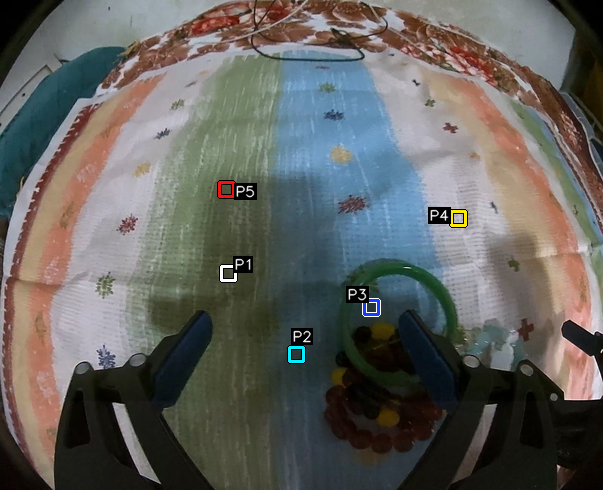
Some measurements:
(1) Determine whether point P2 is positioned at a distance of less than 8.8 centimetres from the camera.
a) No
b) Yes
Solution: a
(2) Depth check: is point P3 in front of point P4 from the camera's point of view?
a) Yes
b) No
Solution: a
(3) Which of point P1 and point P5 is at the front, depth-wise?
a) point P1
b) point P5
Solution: a
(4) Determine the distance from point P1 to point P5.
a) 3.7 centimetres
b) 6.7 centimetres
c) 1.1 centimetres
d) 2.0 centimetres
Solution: b
